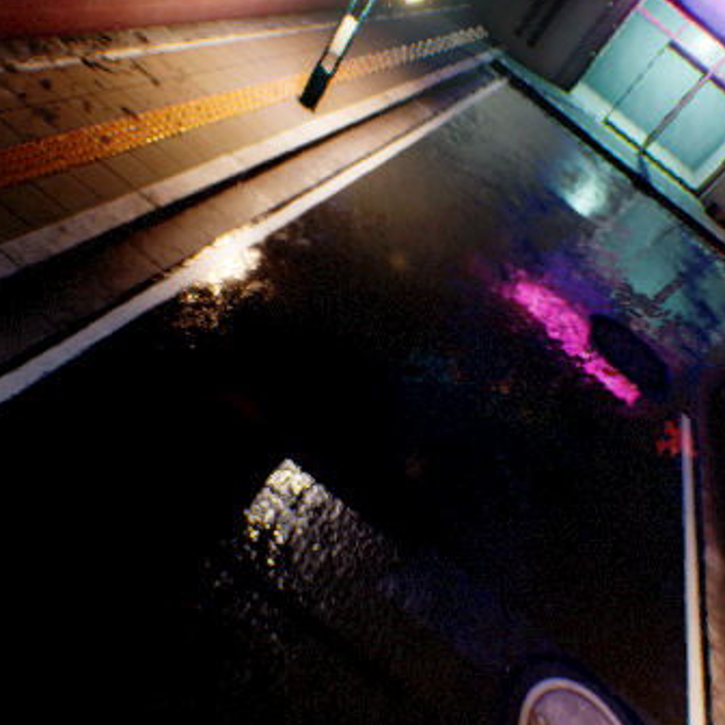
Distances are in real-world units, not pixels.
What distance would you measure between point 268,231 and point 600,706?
15.6 feet

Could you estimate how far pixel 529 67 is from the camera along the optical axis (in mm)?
17034

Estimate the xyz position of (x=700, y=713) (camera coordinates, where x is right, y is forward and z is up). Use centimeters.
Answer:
(261, 521, -269)

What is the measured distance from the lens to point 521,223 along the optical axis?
1015 centimetres

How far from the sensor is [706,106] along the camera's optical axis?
18.8 metres

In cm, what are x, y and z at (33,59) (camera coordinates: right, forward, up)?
(-277, 600, 258)

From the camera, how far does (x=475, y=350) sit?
23.1 ft

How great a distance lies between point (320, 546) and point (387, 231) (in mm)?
4269

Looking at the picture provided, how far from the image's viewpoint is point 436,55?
13.2m

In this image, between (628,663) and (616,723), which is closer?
(616,723)

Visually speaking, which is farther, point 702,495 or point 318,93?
point 318,93

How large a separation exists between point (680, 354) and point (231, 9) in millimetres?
7784

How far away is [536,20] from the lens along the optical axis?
16.5 metres

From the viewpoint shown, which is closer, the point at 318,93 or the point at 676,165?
the point at 318,93

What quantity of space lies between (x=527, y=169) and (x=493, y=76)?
4388 millimetres

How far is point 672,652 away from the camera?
18.1 feet

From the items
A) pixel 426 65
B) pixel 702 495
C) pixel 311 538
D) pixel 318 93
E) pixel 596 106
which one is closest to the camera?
pixel 311 538

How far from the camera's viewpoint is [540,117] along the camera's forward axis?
49.8 feet

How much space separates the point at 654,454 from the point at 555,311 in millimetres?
2178

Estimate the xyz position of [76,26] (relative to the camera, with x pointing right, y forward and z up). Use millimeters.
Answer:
(-2604, 6472, 3093)

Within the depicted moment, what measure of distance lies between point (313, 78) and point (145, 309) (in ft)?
14.2

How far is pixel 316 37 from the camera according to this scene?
10159 mm

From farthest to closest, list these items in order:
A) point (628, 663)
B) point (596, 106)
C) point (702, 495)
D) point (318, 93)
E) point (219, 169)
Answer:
point (596, 106) → point (318, 93) → point (702, 495) → point (219, 169) → point (628, 663)
